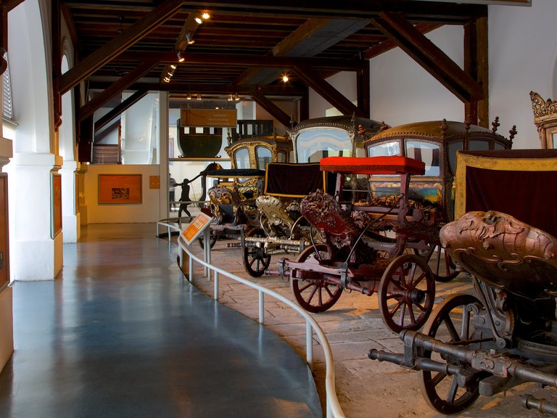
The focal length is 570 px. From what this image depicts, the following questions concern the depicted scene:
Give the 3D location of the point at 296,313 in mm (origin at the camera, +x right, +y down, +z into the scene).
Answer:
(182, 1078, 5855)

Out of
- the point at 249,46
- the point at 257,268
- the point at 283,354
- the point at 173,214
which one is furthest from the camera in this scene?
the point at 173,214

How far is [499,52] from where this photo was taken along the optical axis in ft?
31.3

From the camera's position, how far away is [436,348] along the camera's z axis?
10.5ft

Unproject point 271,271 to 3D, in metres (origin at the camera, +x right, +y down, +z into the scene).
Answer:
(-0.08, 0.70, 6.33)

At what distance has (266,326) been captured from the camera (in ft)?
17.1

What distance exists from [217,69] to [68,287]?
9.84 m

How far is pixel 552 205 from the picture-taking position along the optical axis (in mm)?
4109

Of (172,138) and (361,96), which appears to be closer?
(361,96)

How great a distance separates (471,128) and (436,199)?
124 cm

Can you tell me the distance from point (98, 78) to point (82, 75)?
801cm

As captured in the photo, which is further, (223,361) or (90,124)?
(90,124)

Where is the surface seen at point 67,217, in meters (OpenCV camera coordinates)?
(-4.55, 0.18, 12.15)

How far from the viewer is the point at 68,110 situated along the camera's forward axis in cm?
1192

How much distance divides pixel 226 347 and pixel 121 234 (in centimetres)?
988

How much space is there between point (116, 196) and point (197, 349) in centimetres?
1339

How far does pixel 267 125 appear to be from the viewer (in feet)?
58.7

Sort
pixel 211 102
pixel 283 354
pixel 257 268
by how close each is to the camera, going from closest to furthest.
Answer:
pixel 283 354
pixel 257 268
pixel 211 102

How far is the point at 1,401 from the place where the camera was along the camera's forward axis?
3384 mm

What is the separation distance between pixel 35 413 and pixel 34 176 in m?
5.08

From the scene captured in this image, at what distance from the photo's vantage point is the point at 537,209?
4.16 m

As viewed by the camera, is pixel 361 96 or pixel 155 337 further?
pixel 361 96

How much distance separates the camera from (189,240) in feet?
23.8
